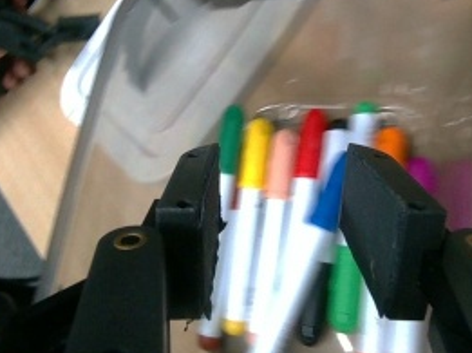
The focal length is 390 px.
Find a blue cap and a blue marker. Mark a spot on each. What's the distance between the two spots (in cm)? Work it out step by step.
Blue cap: pixel (324, 216), depth ≈ 23.0 cm
Blue marker: pixel (315, 238), depth ≈ 23.1 cm
Offset in the image plane ≈ 1.4 cm
Depth offset = 23.1 - 23.0 = 0.1 cm
Distance = √(offset in the image plane² + depth offset²) = √(1.4² + 0.1²) = 1.4 cm
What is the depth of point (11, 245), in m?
1.247
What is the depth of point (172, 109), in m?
0.317
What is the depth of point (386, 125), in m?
0.244
